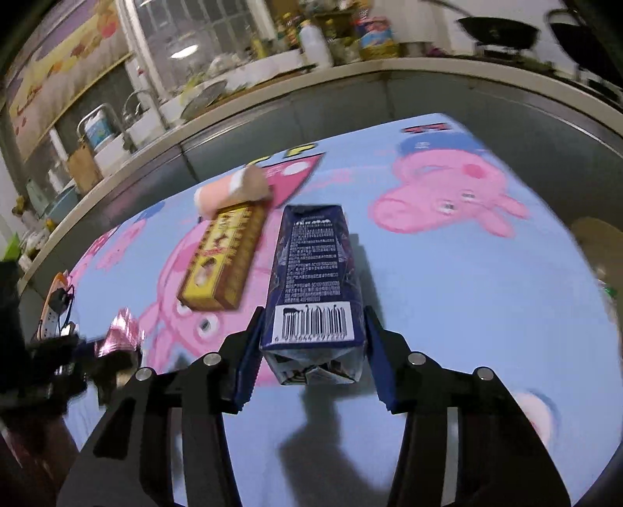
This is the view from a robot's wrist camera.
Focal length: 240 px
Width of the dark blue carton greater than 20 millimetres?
Yes.

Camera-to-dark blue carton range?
87 millimetres.

